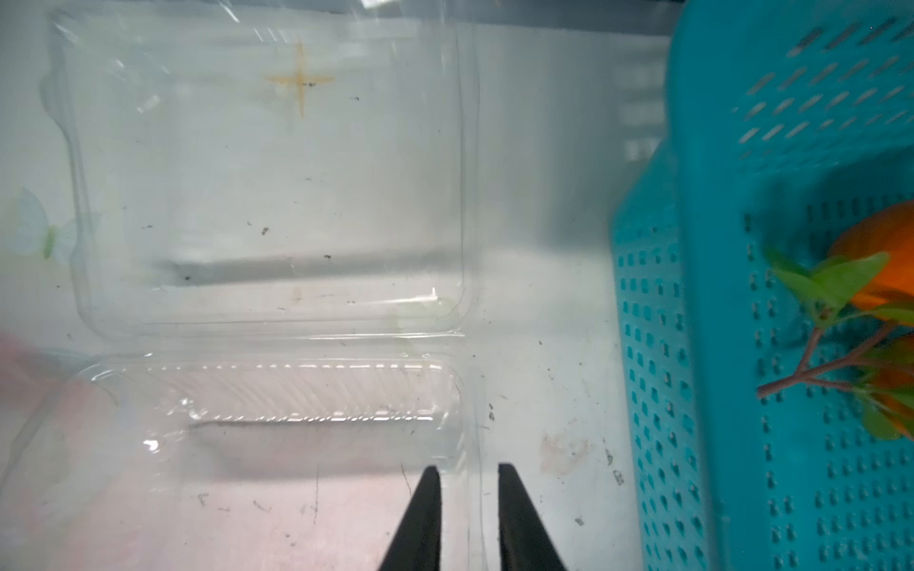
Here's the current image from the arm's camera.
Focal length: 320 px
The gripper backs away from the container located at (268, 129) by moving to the right.
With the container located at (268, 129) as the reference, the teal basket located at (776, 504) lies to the right in the picture.
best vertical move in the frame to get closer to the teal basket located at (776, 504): down
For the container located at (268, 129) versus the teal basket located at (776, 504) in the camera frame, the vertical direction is up.
